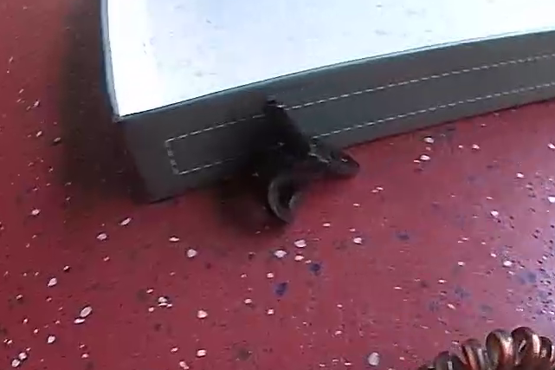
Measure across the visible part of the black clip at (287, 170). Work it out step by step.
Real span ≈ 2.4 cm
Endpoints: (265, 201), (312, 137)
Span in pixels = √((312 − 265)² + (201 − 137)²) = 79 px
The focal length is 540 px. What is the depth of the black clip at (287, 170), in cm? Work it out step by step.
Depth = focal length × real span ÷ span in pixels = 540 × 2.4 ÷ 79 = 16.4 cm
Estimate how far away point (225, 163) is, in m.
0.172
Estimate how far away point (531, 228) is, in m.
0.160
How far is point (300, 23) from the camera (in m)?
0.231
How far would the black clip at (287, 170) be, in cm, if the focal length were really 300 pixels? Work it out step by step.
Depth = focal length × real span ÷ span in pixels = 300 × 2.4 ÷ 79 = 9.1 cm
